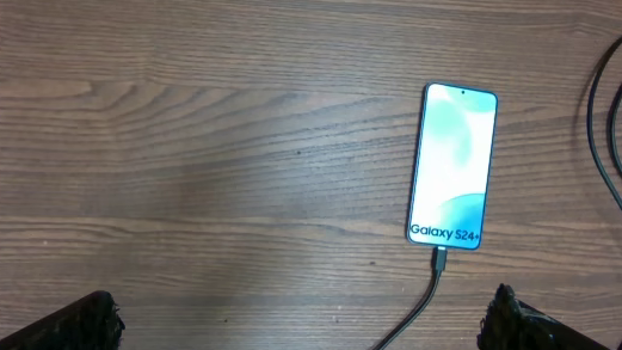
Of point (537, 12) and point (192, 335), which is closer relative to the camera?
point (192, 335)

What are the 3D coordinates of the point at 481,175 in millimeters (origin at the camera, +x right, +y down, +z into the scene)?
(170, 0, 385)

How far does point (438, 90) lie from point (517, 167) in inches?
4.61

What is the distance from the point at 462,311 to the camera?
39.0 cm

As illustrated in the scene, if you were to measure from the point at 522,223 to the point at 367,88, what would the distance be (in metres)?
0.21

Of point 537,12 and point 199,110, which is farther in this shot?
point 537,12

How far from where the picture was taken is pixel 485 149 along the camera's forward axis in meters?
0.39

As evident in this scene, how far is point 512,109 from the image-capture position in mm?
401

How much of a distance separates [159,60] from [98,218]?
0.16m

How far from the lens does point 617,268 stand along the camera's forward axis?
16.18 inches

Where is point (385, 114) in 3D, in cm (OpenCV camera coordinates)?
(7.3, -6.0, 38.5)

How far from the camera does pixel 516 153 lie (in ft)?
1.31

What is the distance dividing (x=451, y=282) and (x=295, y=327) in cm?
16.2

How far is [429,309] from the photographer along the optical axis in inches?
15.19

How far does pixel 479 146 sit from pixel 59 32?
1.354 feet

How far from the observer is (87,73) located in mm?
353

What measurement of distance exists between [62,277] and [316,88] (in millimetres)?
292

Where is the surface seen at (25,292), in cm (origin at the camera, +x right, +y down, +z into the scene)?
(-25.7, 10.5, 34.3)

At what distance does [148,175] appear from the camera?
0.36 metres

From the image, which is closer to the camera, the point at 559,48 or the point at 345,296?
the point at 345,296

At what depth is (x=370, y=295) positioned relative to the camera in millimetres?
379
